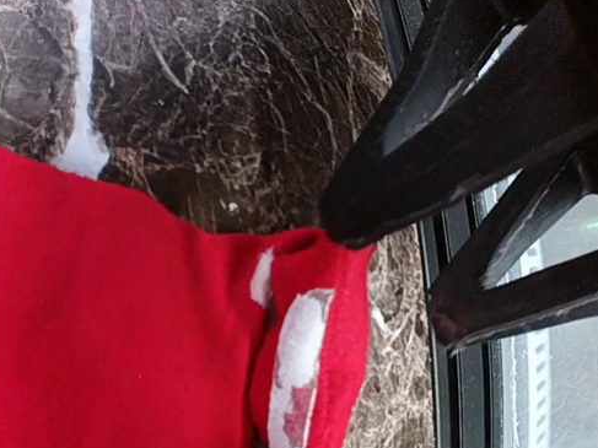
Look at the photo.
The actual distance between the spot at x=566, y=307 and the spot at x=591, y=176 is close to 1.6 in.
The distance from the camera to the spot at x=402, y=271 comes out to 5.4 in.
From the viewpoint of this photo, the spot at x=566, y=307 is 2.7 in away.
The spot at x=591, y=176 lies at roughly 3.5 in from the camera.
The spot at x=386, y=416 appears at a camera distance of 4.8 in.
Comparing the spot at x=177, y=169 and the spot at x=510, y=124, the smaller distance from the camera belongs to the spot at x=510, y=124.
